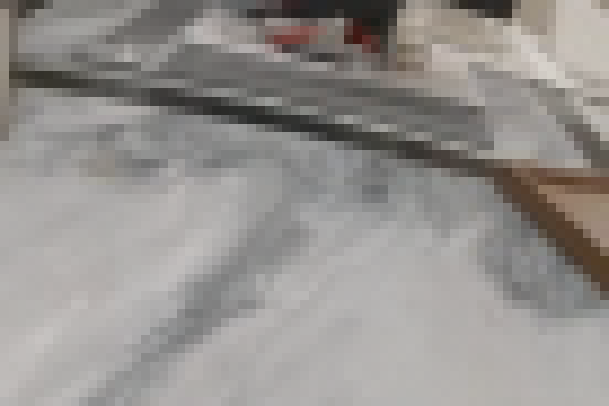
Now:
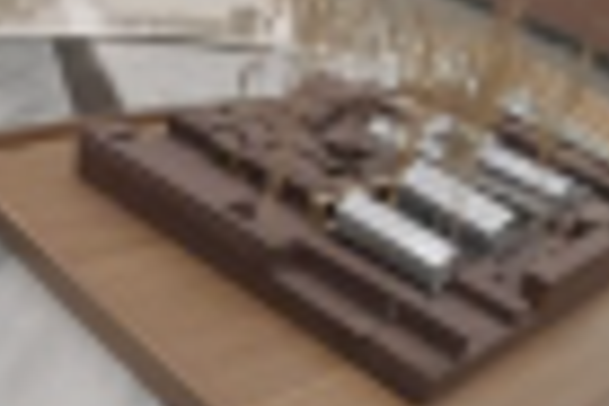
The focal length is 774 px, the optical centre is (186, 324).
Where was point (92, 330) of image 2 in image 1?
out of view
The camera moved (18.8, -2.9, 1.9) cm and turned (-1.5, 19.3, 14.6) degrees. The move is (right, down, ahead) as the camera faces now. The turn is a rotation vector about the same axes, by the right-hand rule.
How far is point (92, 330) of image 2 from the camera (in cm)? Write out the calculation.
In image 1: out of view, so can't triangulate
Depth by eye: about 38.1 cm
